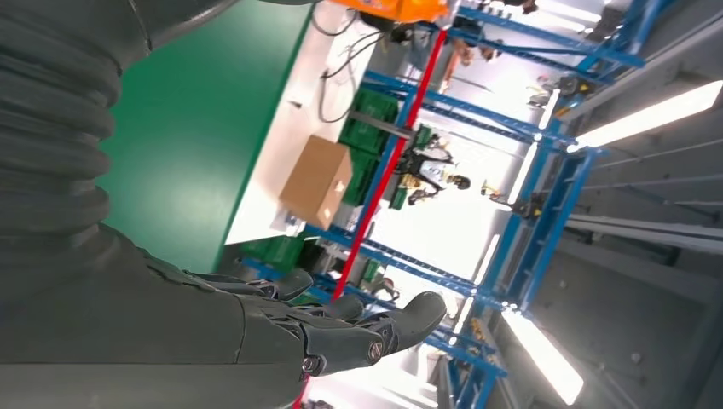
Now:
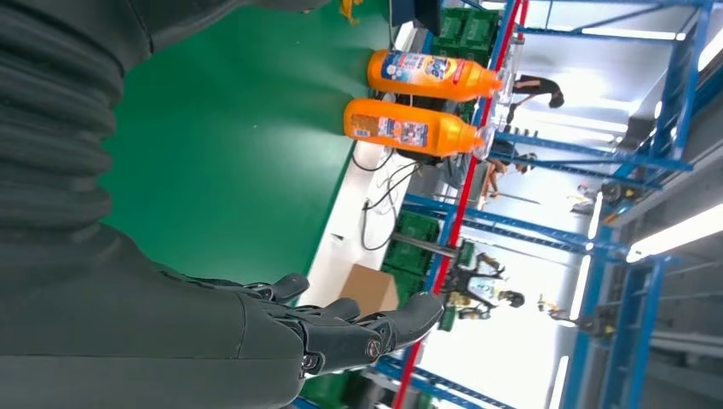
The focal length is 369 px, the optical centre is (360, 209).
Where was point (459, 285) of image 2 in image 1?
[412, 168]
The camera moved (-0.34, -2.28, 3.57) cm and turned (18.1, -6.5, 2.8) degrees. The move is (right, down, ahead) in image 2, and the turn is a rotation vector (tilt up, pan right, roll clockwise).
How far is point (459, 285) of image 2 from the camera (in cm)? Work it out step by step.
Match in image 1: (412, 168)
Lens distortion: small
With the camera's turn undone = (412, 168) rotated by (-18.1, 6.5, -2.8) degrees = (458, 283)
Disparity in y = 283 - 285 = -2 px, too small to triangulate
Depth ≈ 317.2 cm
